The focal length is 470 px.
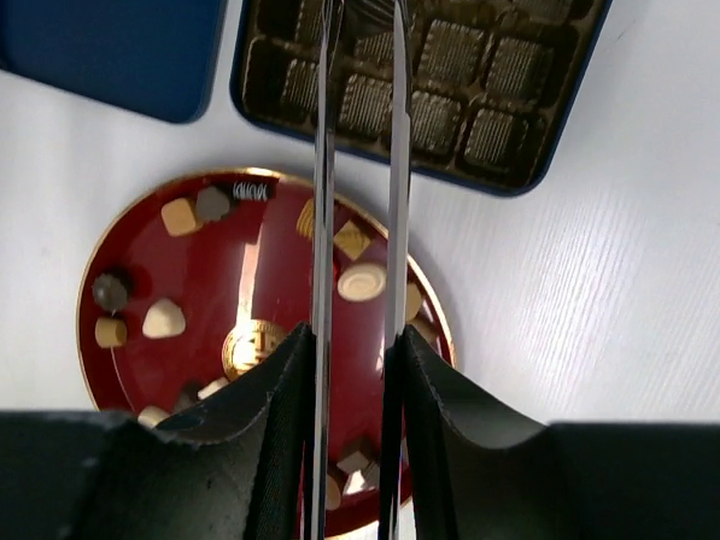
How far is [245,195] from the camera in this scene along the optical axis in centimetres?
33.3

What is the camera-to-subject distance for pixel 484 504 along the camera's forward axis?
0.173 feet

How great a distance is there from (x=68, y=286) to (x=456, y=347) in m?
0.325

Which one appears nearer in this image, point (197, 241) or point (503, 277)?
point (503, 277)

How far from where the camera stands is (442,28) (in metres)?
0.284

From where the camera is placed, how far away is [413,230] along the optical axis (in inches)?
12.75

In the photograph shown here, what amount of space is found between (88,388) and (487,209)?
1.138 feet

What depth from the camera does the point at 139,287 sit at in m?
0.378

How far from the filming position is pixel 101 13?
13.13 inches

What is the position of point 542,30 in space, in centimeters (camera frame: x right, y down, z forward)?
(9.9, -13.1, 25.6)

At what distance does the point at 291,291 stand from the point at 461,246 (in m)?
0.127

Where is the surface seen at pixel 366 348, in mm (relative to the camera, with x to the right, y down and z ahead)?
(4, 58, 349)

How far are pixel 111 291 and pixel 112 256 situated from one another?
0.027 m

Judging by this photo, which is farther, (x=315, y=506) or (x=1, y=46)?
(x=1, y=46)

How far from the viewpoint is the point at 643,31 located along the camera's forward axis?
267 millimetres

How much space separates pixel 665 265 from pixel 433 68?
0.629 feet

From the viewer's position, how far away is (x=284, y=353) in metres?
0.114

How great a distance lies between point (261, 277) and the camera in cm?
35.3

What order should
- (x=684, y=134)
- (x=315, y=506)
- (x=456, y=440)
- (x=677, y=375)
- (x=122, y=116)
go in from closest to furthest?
(x=456, y=440) < (x=315, y=506) < (x=684, y=134) < (x=677, y=375) < (x=122, y=116)

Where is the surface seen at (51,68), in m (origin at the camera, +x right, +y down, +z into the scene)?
(-0.230, -0.150, 0.352)

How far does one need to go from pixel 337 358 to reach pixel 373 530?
0.162 m

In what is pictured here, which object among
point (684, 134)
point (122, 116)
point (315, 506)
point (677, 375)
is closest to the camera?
point (315, 506)
